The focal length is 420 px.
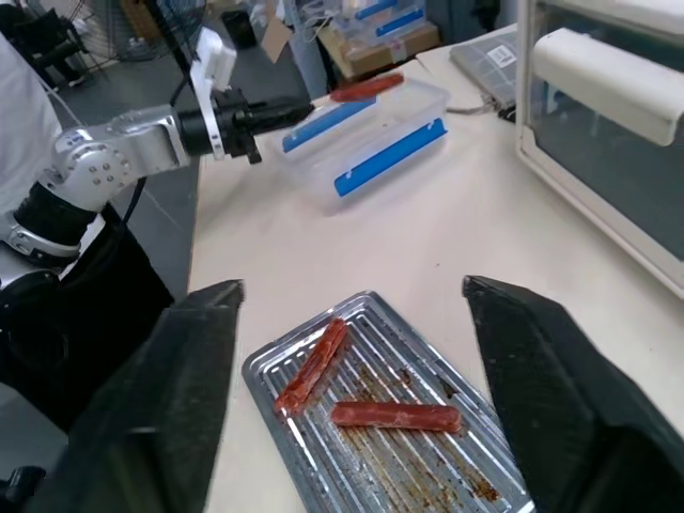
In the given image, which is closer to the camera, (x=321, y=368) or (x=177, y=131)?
(x=321, y=368)

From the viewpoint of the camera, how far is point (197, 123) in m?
0.433

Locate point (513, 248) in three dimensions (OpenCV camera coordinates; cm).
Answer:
(16.1, -0.6, 38.1)

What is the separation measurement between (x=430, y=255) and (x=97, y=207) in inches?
13.15

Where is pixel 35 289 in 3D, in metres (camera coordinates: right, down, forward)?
(-0.297, 0.034, 0.415)

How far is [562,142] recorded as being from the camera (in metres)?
0.363

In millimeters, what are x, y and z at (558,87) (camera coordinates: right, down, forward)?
(152, -114, 286)

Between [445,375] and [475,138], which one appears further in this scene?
[475,138]

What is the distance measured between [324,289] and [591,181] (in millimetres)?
247

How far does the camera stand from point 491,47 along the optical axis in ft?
2.083

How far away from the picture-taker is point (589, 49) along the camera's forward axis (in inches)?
9.97

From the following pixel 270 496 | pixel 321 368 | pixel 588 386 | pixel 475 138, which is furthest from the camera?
pixel 475 138

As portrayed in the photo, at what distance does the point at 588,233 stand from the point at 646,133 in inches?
6.55

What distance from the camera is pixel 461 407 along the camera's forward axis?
0.289m

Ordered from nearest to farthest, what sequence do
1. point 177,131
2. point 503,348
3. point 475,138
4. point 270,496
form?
point 503,348 → point 270,496 → point 177,131 → point 475,138

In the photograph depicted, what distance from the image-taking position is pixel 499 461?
0.858ft

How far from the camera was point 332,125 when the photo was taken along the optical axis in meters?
0.569

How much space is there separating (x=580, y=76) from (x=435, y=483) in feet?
0.866

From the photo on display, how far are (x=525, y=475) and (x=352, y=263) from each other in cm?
35.1

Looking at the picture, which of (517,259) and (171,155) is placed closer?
(517,259)

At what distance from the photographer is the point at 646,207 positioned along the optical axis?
29.6 cm

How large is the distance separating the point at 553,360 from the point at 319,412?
0.273 m

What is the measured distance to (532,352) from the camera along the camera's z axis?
7.0 centimetres
